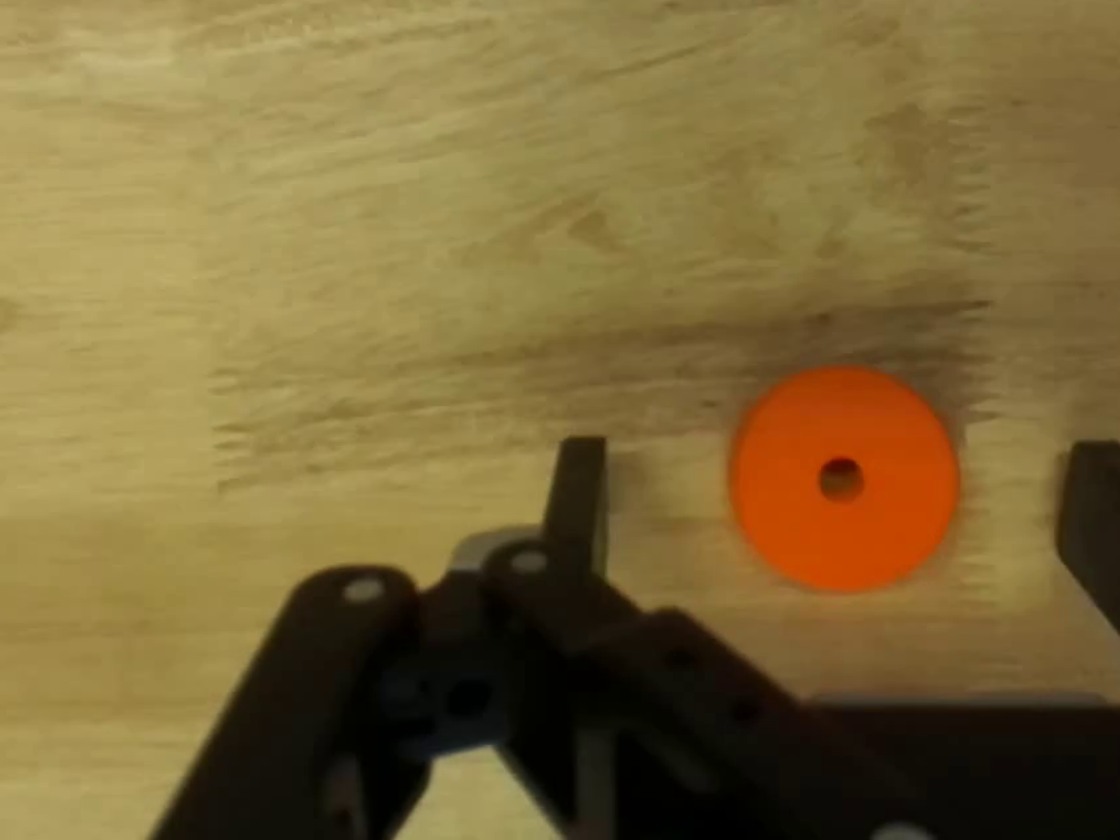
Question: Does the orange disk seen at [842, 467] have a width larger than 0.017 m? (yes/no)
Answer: Yes.

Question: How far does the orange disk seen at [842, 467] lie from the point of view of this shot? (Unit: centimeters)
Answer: About 16.2 cm from the camera.

